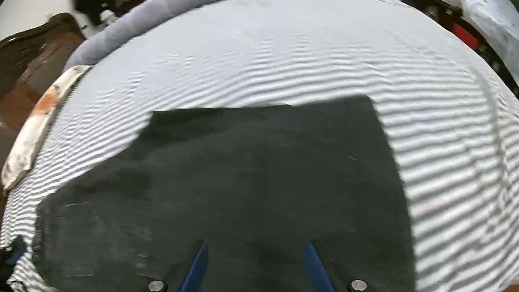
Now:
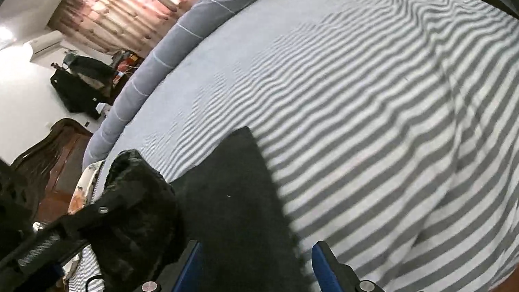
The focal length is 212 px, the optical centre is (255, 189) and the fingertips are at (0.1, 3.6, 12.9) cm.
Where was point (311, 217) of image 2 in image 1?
[420, 209]
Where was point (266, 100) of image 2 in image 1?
[373, 83]
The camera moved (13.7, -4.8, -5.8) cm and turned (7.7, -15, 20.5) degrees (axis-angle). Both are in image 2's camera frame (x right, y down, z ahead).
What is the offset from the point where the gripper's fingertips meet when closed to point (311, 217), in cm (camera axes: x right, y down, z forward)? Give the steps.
In image 1: (420, 209)
Lens distortion: too large to triangulate
Depth by eye ≈ 16.2 cm
Right of the camera = (x - centre x) × depth / focal length = (311 - 255) × 16.2 / 212 = 4.3 cm
Down from the camera = (y - centre y) × depth / focal length = (217 - 189) × 16.2 / 212 = 2.1 cm
From the fingertips = (right, down, depth) - fingertips = (4.3, 2.1, 16.2) - (0.1, 3.6, 12.9) = (4.2, -1.5, 3.3) cm
Between the fingers? no
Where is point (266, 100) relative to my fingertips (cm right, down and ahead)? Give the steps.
In image 1: (373, 83)
Lens distortion: too large to triangulate
Depth by eye ≈ 25.4 cm
Right of the camera ≈ 1.4 cm
Down from the camera ≈ -11.5 cm
From the fingertips = (right, down, depth) - fingertips = (1.4, -11.5, 25.4) - (0.1, 3.6, 12.9) = (1.3, -15.1, 12.5) cm
Between the fingers? no
